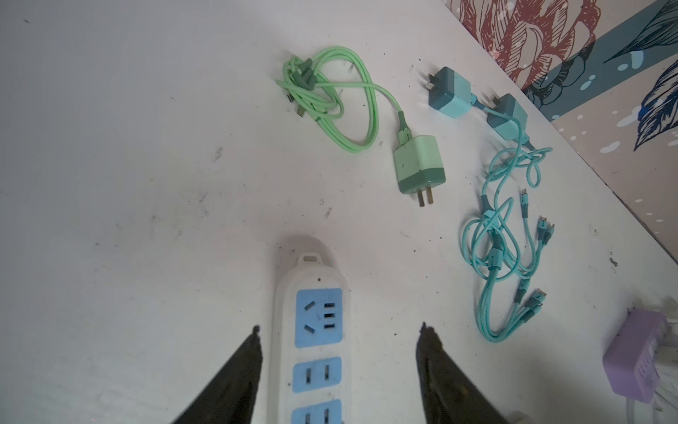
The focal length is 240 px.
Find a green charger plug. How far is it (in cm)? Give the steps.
Pixel: (420, 171)
Edges: (395, 162), (439, 154)
Size in the image = sqrt((439 - 395)**2 + (162 - 154)**2) = 45 px
Actual size ~ 4.3 cm
Depth = focal length * actual size / size in the image = 240 * 4.3 / 45 = 22.9 cm
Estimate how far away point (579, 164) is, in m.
0.430
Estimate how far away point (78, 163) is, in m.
0.150
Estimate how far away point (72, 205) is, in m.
0.145
